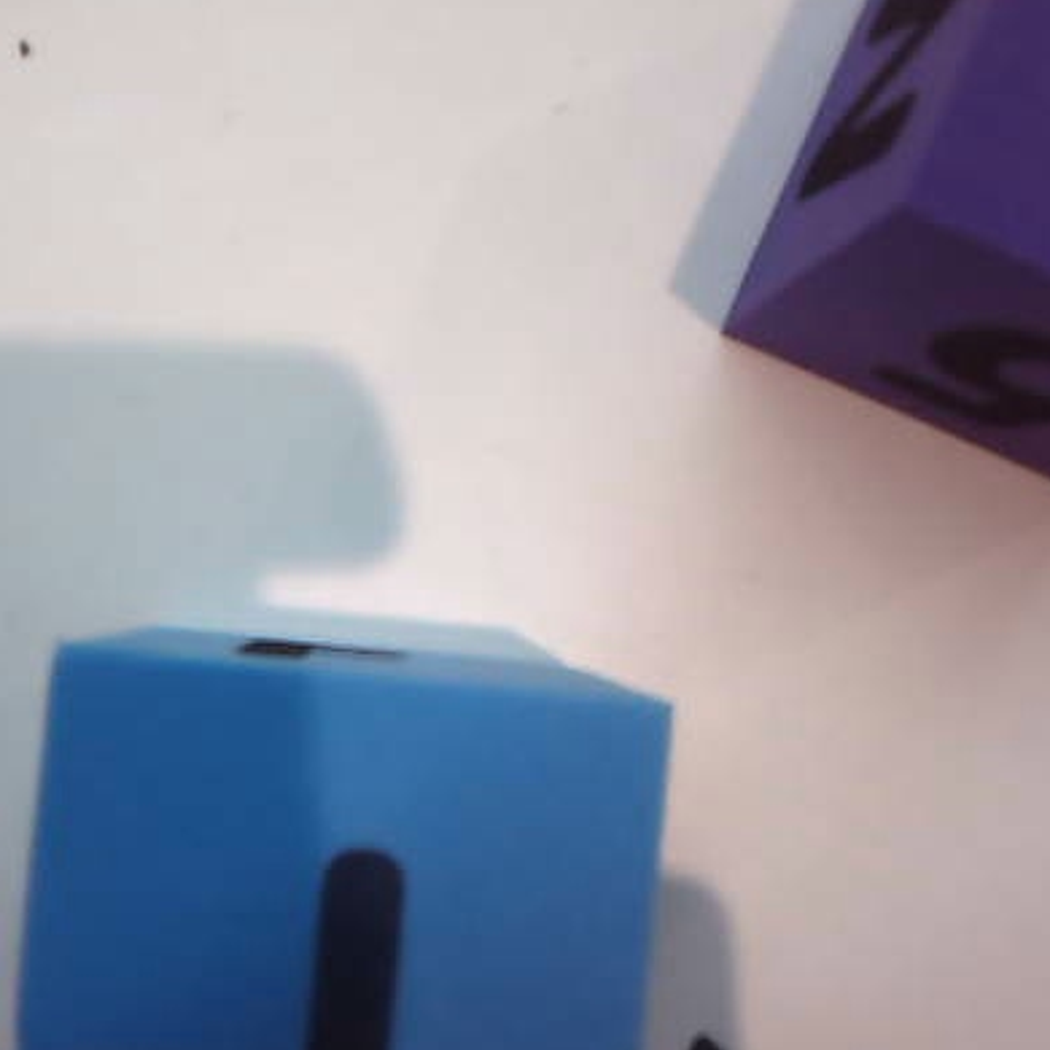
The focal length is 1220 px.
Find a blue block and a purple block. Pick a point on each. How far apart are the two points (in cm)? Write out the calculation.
Blue block: at (340, 897), depth ≈ 9.6 cm
Purple block: at (1000, 246), depth ≈ 9.8 cm
Difference across the image ≈ 7.4 cm
Depth difference = 9.8 − 9.6 = 0.2 cm
Distance = √(difference across the image² + depth difference²) = √(7.4² + 0.2²) = 7.4 cm
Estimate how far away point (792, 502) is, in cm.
14.7
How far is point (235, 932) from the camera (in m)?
0.095
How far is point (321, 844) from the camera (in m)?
0.095
